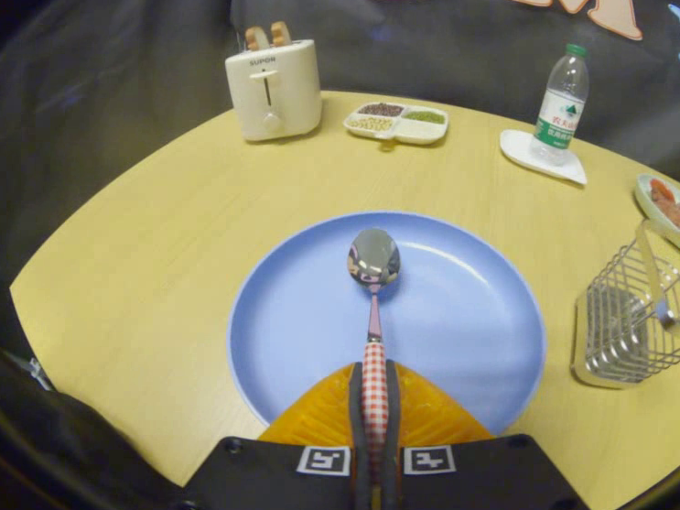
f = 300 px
Give the depth of the blue plate at [299, 320] relative to the camera.

20 centimetres

distance camera the spot at [266, 52]

31 centimetres

distance camera the spot at [153, 255]

27 centimetres

Find the distance between the spot at [266, 52] and the spot at [153, 255].

32 centimetres

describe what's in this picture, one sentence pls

A gripper holds a spoon with a red and white checked handle over a blue plate on a light wood table, with a toaster, a divided dish, a plastic bottle and a wire basket around it.

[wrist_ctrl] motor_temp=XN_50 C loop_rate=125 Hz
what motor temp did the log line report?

XN_50 C

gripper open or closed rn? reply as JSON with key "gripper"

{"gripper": "closed"}

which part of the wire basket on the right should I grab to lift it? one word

Handle

